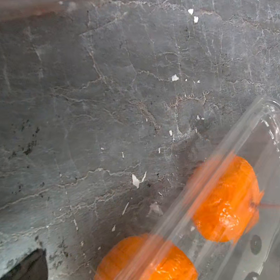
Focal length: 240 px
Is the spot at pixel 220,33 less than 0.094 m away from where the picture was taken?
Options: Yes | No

No

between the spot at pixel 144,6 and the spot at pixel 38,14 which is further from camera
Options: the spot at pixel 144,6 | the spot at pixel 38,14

the spot at pixel 144,6

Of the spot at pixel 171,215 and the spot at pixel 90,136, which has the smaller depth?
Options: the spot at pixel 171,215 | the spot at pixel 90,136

the spot at pixel 90,136

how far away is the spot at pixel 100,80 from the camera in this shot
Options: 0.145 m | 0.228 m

0.145 m

